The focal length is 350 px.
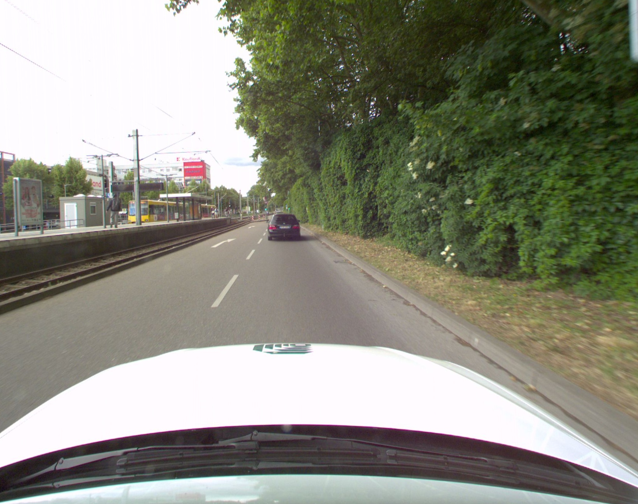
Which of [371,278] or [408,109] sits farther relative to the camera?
[371,278]

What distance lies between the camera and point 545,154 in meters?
5.47

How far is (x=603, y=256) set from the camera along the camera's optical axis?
18.1 feet

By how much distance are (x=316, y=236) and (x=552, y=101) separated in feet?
53.4

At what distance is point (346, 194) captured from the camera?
52.3 ft

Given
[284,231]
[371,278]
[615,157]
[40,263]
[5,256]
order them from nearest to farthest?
[615,157]
[371,278]
[5,256]
[40,263]
[284,231]

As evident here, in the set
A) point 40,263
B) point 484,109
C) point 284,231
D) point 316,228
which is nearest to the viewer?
point 484,109

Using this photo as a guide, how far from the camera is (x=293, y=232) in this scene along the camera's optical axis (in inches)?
707

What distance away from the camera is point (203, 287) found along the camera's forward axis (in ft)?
23.9

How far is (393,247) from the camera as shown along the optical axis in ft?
40.9

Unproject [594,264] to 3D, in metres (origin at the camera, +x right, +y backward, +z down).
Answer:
(3.84, -5.60, 0.13)

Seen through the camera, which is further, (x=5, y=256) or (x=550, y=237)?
(x=5, y=256)

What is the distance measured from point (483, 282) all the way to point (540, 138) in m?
2.52

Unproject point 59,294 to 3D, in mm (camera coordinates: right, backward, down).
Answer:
(-5090, -6527, 833)

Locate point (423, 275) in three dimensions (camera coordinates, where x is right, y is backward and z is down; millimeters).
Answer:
(2046, -7564, 440)

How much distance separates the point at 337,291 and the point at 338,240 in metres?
9.38

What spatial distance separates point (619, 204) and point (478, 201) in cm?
181

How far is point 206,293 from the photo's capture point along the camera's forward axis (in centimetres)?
666

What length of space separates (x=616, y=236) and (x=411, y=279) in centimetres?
306

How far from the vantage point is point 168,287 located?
23.5 ft

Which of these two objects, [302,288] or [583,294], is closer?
[583,294]

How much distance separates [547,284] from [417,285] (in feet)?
6.21

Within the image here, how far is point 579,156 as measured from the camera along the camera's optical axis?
5.46 m
